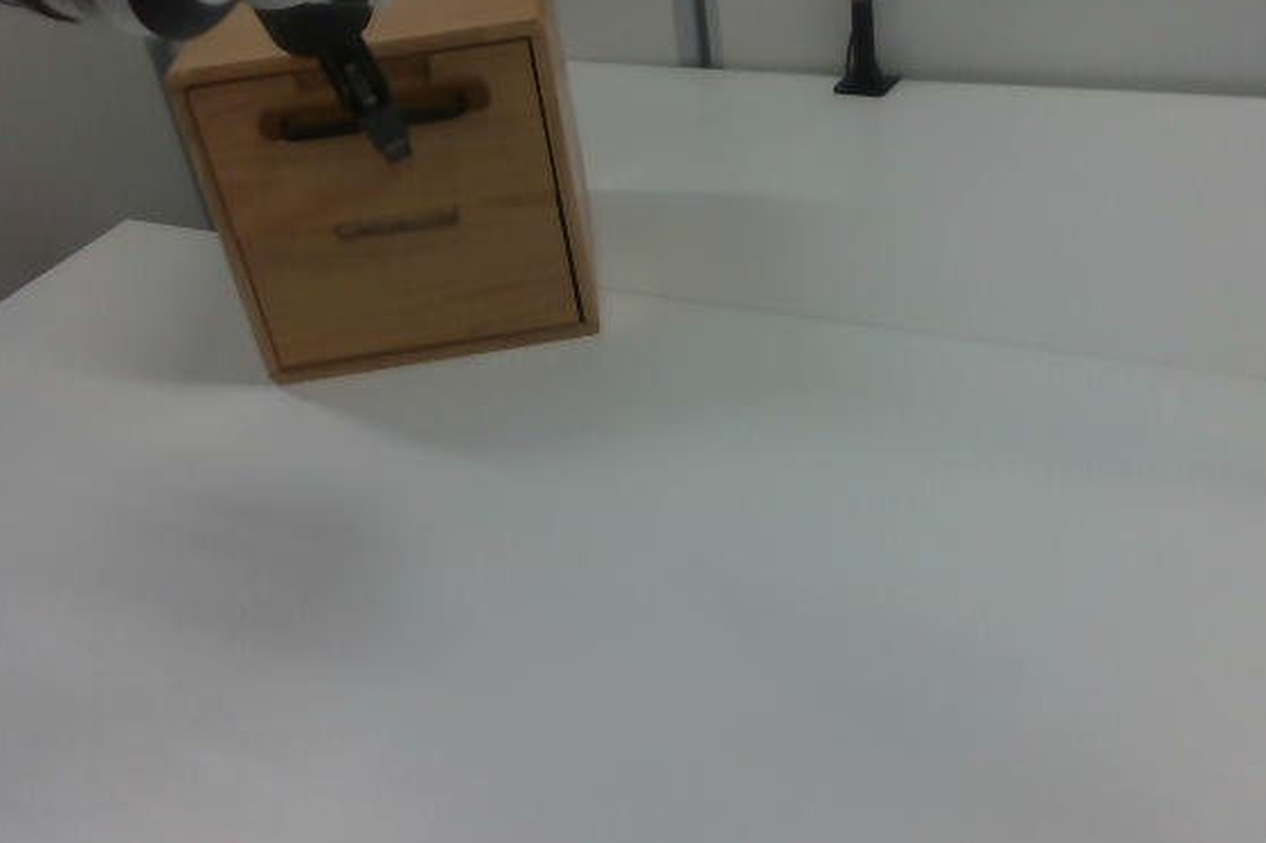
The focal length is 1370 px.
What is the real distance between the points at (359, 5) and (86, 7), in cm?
19.9
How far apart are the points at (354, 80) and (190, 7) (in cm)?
19.0
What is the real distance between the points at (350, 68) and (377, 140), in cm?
5.4
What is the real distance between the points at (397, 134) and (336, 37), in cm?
8.8
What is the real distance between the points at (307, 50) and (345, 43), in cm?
2.6
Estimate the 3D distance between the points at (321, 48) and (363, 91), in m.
0.039
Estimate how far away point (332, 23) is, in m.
0.899
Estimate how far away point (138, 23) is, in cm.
74.8
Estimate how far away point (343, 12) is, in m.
0.899
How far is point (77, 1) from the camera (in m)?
0.751
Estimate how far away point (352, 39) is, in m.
0.918
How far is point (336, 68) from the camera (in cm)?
93.0
